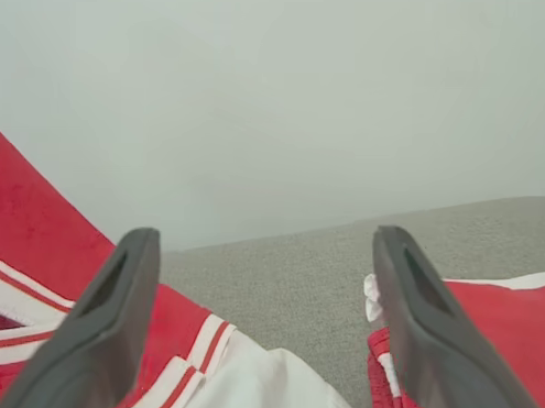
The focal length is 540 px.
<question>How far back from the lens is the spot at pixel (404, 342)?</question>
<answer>0.090 meters.</answer>
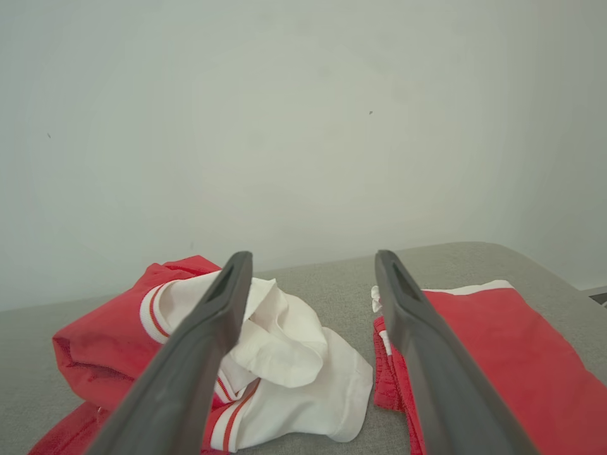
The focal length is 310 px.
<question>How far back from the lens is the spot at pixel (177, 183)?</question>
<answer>0.570 meters.</answer>
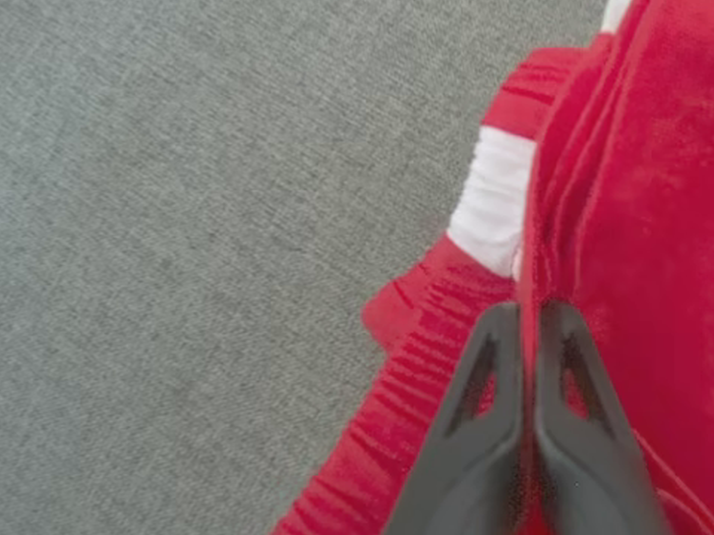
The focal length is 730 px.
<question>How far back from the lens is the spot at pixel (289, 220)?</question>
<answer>0.176 meters.</answer>
